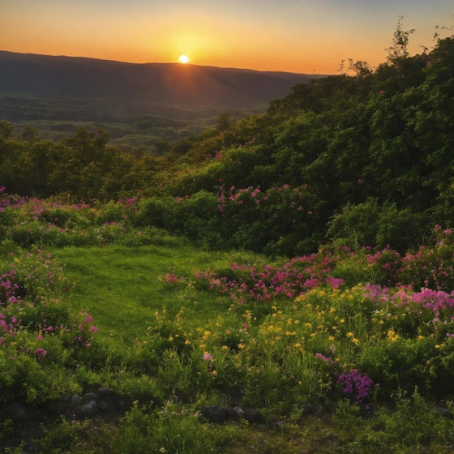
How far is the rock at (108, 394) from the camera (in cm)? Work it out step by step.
Endpoints: (97, 392), (117, 395)
True size ~ 25.3 cm
Apparent size = sqrt((117 - 97)**2 + (395 - 392)**2) = 20 px
Focal length ~ 450 px
Distance from the camera = focal length * true size / apparent size = 450 * 25.3 / 20 = 569.2 cm
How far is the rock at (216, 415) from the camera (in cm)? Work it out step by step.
Endpoints: (200, 412), (231, 415)
True size ~ 37.6 cm
Apparent size = sqrt((231 - 200)**2 + (415 - 412)**2) = 31 px
Distance from the camera = focal length * true size / apparent size = 450 * 37.6 / 31 = 545.8 cm
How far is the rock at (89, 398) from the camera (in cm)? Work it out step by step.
Endpoints: (82, 398), (97, 396)
True size ~ 19.1 cm
Apparent size = sqrt((97 - 82)**2 + (398 - 396)**2) = 15 px
Distance from the camera = focal length * true size / apparent size = 450 * 19.1 / 15 = 573.0 cm
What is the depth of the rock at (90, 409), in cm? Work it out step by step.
Endpoints: (79, 409), (99, 409)
True size ~ 23.6 cm
Apparent size = 99 - 79 = 20 px
Distance from the camera = focal length * true size / apparent size = 450 * 23.6 / 20 = 531.0 cm
